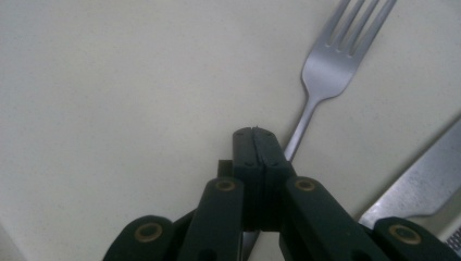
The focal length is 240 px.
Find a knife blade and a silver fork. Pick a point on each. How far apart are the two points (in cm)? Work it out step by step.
Knife blade: pixel (418, 194), depth ≈ 10.6 cm
Silver fork: pixel (338, 51), depth ≈ 11.9 cm
Gap across the image ≈ 7.5 cm
Depth gap = 11.9 - 10.6 = 1.3 cm
Distance = √(gap across the image² + depth gap²) = √(7.5² + 1.3²) = 7.6 cm
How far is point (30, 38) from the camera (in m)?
0.126
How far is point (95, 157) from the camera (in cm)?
11.8
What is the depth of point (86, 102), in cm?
12.2
